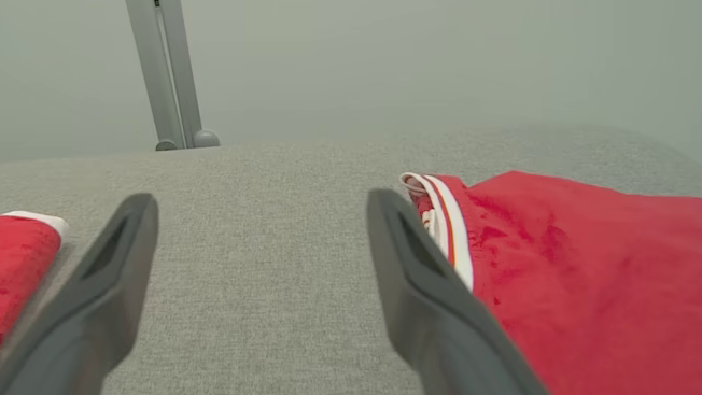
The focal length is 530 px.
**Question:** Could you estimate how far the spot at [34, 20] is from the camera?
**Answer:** approx. 26 inches

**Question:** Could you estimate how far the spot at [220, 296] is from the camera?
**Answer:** approx. 12 inches

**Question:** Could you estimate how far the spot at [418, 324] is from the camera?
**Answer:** approx. 3 inches

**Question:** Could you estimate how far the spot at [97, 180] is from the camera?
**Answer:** approx. 17 inches

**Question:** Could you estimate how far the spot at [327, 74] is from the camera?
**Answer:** approx. 30 inches

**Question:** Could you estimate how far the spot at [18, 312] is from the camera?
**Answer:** approx. 11 inches

